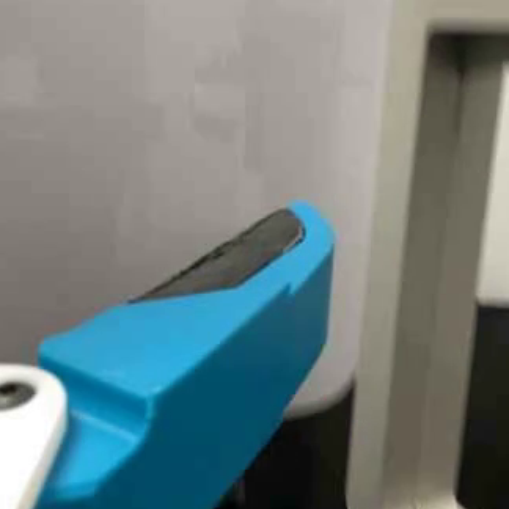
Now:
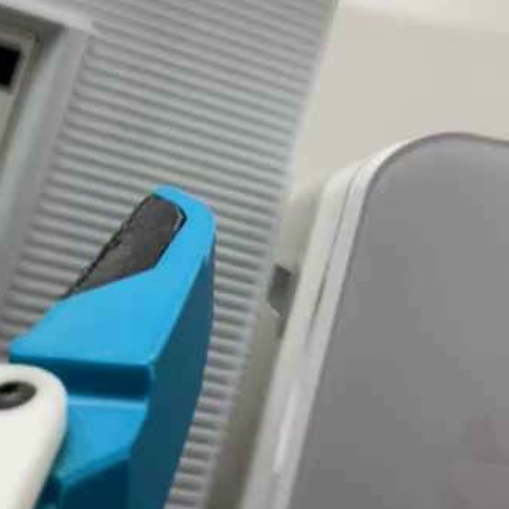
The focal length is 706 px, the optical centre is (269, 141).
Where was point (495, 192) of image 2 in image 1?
out of view
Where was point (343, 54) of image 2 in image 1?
out of view
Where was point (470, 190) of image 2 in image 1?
out of view
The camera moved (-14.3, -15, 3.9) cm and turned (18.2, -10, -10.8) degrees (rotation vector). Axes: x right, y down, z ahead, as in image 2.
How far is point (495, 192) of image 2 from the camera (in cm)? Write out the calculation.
Same point in image 1: out of view, so can't triangulate
Depth by eye ≈ 29.5 cm
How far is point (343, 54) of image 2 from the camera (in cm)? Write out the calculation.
Same point in image 1: out of view, so can't triangulate
Depth by eye ≈ 44.5 cm
